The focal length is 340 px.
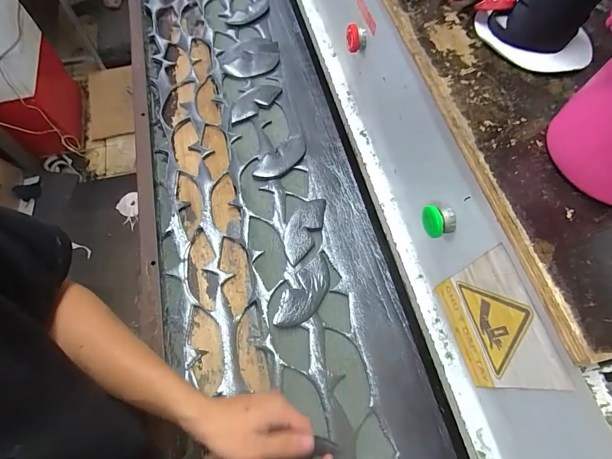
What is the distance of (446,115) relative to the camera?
0.347m

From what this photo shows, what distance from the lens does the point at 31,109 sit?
5.859ft

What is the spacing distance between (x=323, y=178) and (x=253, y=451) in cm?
47.8

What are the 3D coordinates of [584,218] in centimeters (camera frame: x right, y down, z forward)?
(24.1, -1.0, 29.3)

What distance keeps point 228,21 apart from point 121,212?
1.319m

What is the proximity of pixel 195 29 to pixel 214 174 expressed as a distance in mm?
480

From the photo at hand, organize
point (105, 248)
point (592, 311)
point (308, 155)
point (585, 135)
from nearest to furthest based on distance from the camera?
point (592, 311)
point (585, 135)
point (308, 155)
point (105, 248)

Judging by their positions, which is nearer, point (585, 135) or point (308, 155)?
point (585, 135)

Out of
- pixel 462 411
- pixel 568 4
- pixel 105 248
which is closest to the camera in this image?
pixel 568 4

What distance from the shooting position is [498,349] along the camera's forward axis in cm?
35.4

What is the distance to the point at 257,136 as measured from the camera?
730 mm

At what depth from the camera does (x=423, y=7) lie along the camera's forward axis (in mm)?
410

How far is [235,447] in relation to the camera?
0.352 meters

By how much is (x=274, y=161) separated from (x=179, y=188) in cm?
19.8

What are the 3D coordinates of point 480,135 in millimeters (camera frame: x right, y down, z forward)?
(168, -90, 326)

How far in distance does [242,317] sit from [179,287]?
0.124 m

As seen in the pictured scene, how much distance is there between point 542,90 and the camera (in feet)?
1.192

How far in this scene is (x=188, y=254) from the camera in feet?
1.993

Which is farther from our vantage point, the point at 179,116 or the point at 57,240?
the point at 179,116

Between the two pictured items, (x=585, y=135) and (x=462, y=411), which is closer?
(x=585, y=135)

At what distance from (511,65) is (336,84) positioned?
352 millimetres

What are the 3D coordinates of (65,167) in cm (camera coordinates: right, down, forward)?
(-140.5, -36.0, 197.5)

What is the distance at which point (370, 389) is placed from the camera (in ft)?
1.688
